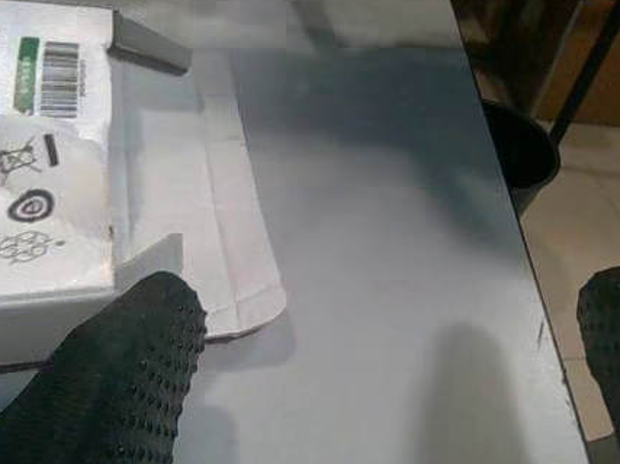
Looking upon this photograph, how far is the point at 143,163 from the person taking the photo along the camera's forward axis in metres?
0.144

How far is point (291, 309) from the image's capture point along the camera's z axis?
0.425 ft

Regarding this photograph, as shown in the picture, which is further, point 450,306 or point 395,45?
point 395,45

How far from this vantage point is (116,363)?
0.069 m

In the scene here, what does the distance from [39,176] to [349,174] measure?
80 millimetres

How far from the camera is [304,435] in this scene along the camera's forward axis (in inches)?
4.41

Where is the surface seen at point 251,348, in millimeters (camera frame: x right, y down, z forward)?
(-12, 24, 122)

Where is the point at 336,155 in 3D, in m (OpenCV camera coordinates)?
(0.007, -0.021, 0.166)

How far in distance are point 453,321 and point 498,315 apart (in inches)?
0.47

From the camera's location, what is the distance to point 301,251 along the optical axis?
0.140 m

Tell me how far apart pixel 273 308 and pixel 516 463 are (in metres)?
0.058

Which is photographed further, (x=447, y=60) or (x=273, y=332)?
(x=447, y=60)

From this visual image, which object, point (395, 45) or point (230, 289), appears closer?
point (230, 289)

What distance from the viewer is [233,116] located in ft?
0.541

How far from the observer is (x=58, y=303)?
9.6 centimetres

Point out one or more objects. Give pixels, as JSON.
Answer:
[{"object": "dark round container", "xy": [514, 154]}]

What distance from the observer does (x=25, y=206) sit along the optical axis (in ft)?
0.348

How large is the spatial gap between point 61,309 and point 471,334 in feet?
0.281
